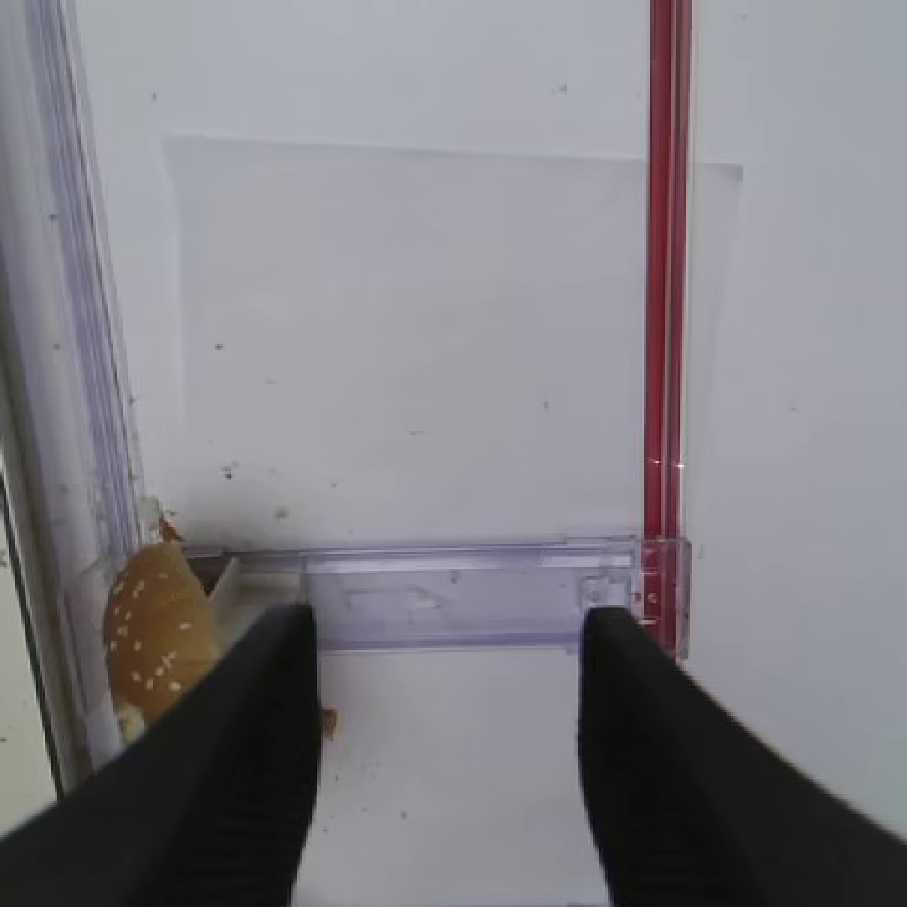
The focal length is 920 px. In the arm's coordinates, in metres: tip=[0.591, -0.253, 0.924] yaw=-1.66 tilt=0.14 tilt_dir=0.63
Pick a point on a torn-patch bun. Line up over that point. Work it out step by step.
Torn-patch bun: pixel (157, 624)
Going straight down, the gripper lands at: (495, 395)
Error right in the picture ≈ -0.077 m
Error up in the picture ≈ -0.040 m
Picture right, in the arm's axes = (cos(yaw), sin(yaw)) = (cos(-1.66), sin(-1.66)) = (-0.089, -0.996)
Picture up, in the arm's axes = (-sin(yaw), cos(yaw)) = (0.996, -0.089)
Move = error right × picture right + error up × picture up = -0.077 × (-0.089, -0.996) + (-0.040) × (0.996, -0.089) = (-0.033, 0.080) m
New position = tip + move = (0.591, -0.253) + (-0.033, 0.080) = (0.558, -0.173) m
Length of the move = √((-0.033)² + 0.080²) = 0.087 m
Lined up before the move (within 0.02 m)? 0.087 ≥ 0.02, so no
